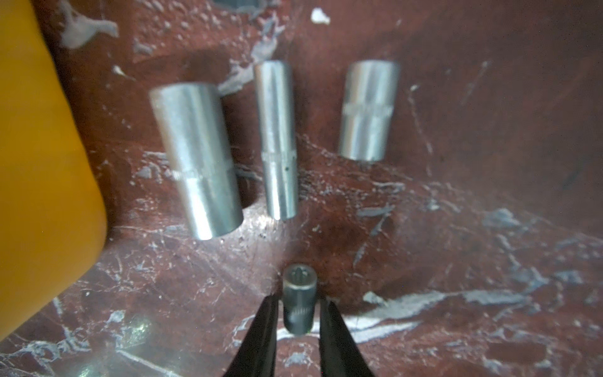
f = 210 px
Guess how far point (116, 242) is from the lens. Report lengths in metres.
Around 0.109 metres.
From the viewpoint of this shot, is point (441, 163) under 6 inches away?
Yes.
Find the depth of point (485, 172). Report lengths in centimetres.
Around 6.9 centimetres.
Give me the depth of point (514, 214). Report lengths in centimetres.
Around 7.2 centimetres.
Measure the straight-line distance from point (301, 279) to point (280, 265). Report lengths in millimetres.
Around 14 millimetres.
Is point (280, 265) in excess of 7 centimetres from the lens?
Yes.
